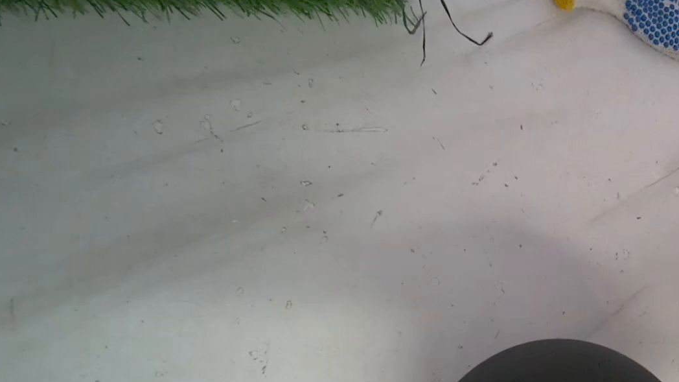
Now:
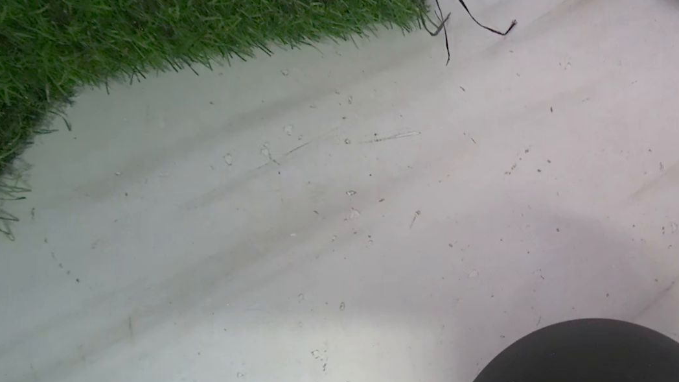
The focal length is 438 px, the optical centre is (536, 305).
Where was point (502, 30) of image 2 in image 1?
[478, 40]
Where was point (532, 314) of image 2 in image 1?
[491, 327]
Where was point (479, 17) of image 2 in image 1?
[457, 23]
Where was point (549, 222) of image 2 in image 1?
[513, 237]
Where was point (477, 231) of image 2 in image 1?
[441, 239]
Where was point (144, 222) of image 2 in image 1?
[40, 186]
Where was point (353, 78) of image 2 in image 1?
[315, 60]
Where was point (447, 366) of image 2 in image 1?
[401, 374]
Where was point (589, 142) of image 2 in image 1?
[555, 164]
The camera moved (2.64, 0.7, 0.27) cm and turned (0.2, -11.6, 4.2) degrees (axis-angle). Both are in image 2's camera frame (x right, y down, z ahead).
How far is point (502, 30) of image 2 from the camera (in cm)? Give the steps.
In image 1: (478, 40)
Lens distortion: small, but non-square pixels can throw off triangulation
Depth by eye ~ 24.6 cm
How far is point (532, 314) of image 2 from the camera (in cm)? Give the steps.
In image 1: (491, 327)
Lens distortion: small
With the camera's turn undone = (491, 327) rotated by (-0.2, 11.6, -4.2) degrees = (582, 329)
Parallax in x = 582 - 532 = 50 px
Pixels from centre = 582 - 536 = 46 px
Depth = (focal length * move right - pixels from centre * move ahead) / parallax = (438 * 2.64 - 46 * 0.27) / 50 = (1156.32 - 12.42) / 50 = 1143.9 / 50 = 22.9 cm
